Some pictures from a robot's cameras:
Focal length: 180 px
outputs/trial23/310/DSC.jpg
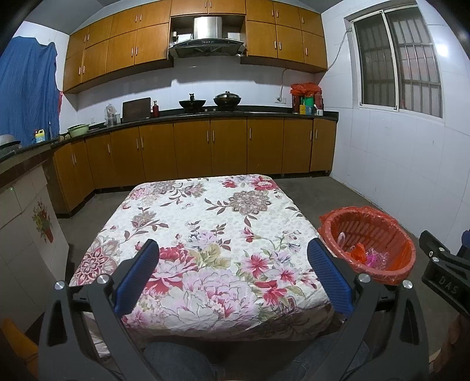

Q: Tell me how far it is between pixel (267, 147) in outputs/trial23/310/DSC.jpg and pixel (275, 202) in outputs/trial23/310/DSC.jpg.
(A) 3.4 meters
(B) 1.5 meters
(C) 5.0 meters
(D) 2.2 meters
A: (B) 1.5 meters
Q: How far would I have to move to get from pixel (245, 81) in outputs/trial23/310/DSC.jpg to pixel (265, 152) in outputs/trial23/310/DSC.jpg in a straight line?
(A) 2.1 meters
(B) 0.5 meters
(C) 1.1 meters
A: (C) 1.1 meters
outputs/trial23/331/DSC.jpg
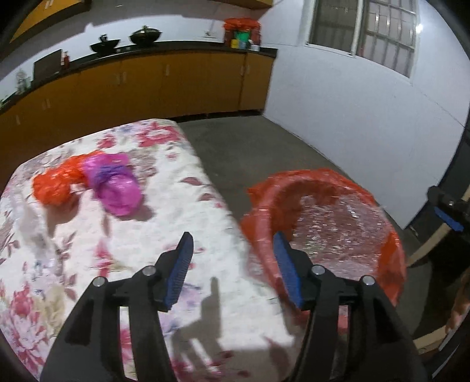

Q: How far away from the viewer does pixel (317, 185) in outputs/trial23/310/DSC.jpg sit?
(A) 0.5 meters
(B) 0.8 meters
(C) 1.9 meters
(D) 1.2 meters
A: (C) 1.9 meters
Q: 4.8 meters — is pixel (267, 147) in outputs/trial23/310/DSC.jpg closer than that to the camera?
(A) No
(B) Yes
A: (B) Yes
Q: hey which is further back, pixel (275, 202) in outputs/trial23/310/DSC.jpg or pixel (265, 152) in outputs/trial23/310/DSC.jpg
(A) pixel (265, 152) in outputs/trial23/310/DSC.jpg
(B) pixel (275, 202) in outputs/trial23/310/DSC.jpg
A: (A) pixel (265, 152) in outputs/trial23/310/DSC.jpg
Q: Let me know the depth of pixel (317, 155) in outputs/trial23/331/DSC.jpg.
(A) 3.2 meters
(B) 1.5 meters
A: (B) 1.5 meters
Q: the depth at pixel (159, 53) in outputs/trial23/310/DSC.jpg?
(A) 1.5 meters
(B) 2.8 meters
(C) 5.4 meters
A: (A) 1.5 meters
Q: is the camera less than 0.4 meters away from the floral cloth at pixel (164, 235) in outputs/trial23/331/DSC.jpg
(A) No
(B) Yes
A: (B) Yes
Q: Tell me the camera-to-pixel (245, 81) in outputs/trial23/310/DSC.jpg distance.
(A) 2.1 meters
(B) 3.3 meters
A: (A) 2.1 meters
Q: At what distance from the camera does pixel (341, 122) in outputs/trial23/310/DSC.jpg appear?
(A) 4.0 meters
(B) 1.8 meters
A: (B) 1.8 meters
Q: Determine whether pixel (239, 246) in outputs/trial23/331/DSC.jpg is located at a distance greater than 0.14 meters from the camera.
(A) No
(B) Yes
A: (B) Yes
